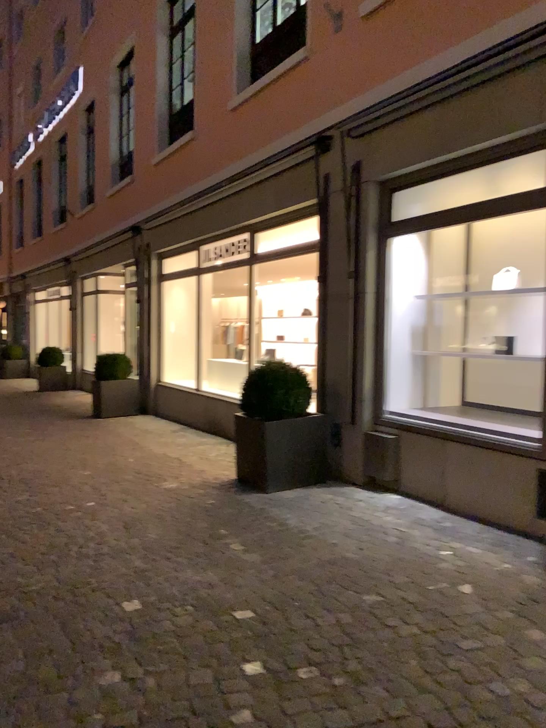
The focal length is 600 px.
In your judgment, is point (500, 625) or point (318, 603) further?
point (318, 603)

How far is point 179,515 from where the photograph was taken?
439 cm

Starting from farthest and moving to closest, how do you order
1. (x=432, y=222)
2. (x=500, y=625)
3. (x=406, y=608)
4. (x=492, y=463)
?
1. (x=432, y=222)
2. (x=492, y=463)
3. (x=406, y=608)
4. (x=500, y=625)

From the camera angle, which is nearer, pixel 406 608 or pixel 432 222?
pixel 406 608

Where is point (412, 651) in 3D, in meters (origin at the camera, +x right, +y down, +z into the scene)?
(0.57, 1.19, 2.44)

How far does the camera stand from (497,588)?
300 cm

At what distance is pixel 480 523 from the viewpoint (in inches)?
162

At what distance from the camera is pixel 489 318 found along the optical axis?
4.65 metres

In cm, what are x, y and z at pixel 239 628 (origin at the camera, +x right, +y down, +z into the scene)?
(-15, 121, 267)

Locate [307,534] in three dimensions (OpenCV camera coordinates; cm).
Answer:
(23, 116, 392)

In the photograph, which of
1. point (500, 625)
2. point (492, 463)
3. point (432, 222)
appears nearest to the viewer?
point (500, 625)

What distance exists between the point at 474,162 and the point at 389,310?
1313 mm

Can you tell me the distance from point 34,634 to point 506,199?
144 inches

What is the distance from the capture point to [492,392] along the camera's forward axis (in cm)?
457

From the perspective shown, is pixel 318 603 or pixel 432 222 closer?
pixel 318 603

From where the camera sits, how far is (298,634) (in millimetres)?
2607

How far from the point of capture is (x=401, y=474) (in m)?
4.75

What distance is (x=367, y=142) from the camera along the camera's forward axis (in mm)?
4883

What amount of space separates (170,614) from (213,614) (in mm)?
201

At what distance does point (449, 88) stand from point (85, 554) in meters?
3.80

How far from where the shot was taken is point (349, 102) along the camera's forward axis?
4.80 m

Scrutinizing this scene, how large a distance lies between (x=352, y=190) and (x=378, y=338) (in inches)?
48.5

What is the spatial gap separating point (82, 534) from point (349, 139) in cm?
363
